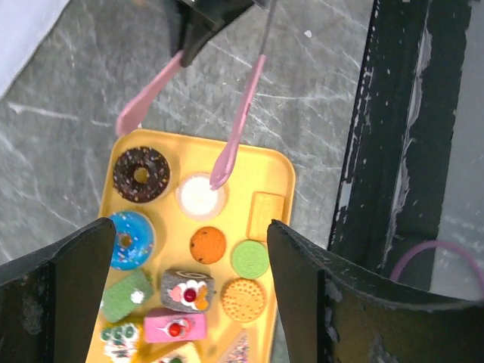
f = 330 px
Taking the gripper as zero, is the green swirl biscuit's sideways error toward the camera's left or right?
right
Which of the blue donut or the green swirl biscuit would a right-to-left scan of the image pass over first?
the green swirl biscuit
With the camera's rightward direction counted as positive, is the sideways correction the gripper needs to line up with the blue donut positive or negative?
negative
